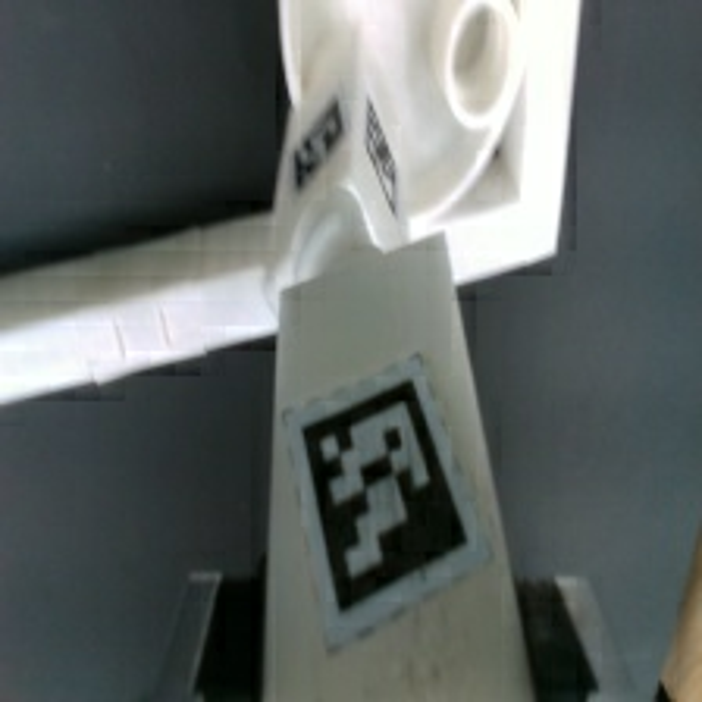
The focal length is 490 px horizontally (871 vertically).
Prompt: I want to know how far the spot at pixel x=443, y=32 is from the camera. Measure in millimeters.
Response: 208 millimeters

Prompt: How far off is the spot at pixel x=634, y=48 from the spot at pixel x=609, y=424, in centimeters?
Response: 14.0 centimeters

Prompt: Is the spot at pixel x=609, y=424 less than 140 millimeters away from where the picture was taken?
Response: No

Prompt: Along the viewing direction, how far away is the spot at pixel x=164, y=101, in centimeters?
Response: 22.4 centimeters

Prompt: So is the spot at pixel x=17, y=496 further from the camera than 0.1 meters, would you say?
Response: Yes

